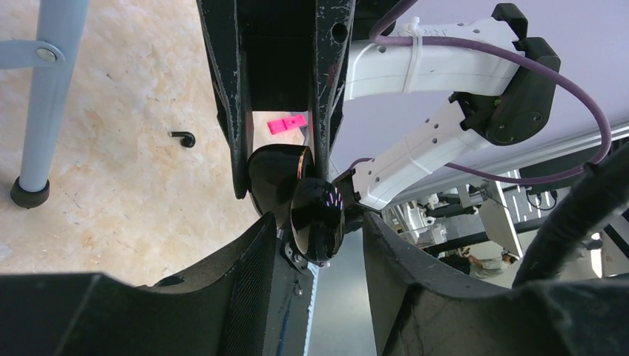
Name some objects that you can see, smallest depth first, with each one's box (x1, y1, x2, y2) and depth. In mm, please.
1. light blue metal stand: [0, 0, 90, 208], 126 mm
2. black earbud: [169, 131, 196, 148], 387 mm

